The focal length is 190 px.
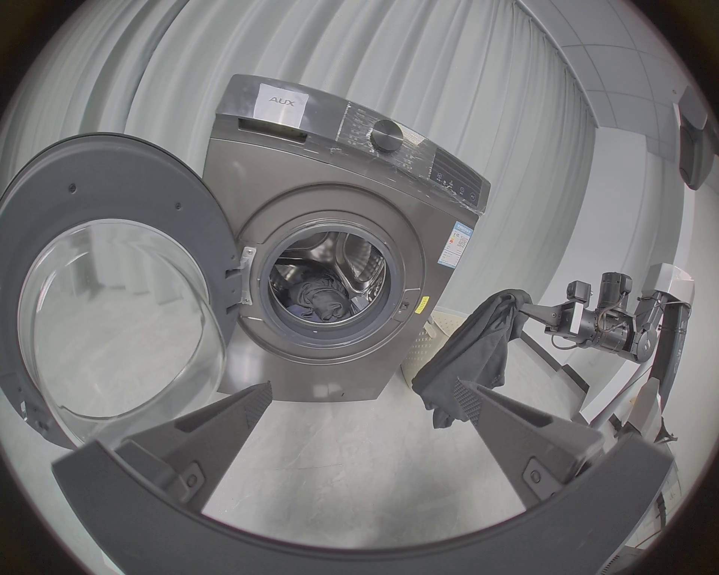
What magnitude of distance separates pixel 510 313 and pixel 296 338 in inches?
18.22

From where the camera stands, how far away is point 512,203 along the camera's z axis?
38.03 inches

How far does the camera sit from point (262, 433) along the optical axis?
472 millimetres

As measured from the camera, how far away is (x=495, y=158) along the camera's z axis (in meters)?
0.796

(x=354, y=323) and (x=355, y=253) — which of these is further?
(x=355, y=253)

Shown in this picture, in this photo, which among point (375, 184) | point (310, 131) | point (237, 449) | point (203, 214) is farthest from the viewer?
point (375, 184)

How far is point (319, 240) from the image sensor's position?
645 mm

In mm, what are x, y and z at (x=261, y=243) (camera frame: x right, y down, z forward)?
(-189, -84, 350)

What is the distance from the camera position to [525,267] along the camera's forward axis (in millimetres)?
1290

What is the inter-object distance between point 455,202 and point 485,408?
427mm

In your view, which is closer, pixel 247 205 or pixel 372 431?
pixel 247 205

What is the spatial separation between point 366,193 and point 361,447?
29.18 inches

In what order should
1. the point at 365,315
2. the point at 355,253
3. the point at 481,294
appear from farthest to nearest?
the point at 481,294 > the point at 355,253 > the point at 365,315

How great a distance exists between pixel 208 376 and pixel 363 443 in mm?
570

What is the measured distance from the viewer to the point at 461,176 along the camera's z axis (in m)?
0.361

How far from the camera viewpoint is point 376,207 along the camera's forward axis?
14.48 inches

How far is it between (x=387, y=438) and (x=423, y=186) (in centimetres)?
78.8

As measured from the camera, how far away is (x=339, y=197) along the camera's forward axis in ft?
1.129

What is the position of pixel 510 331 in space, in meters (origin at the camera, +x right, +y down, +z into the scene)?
(0.260, 0.077, 0.278)

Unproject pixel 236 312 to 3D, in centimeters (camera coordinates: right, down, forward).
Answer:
(-24.2, 5.1, 34.7)

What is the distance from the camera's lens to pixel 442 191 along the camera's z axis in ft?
1.189

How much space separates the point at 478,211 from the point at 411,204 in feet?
0.590

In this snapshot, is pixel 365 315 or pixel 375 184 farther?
pixel 365 315
